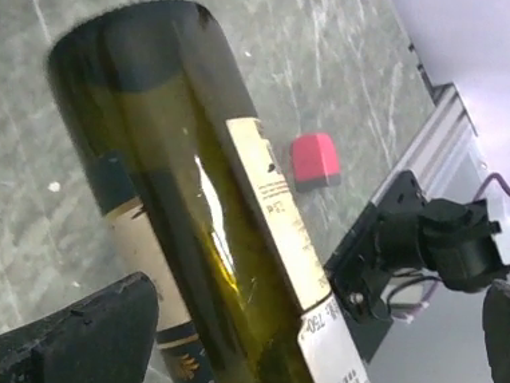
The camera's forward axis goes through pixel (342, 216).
How is the wine bottle positioned relative to the camera? Give its x, y, z in millimetres, where the axes are x forward, y right, z up.
208, -59, 6
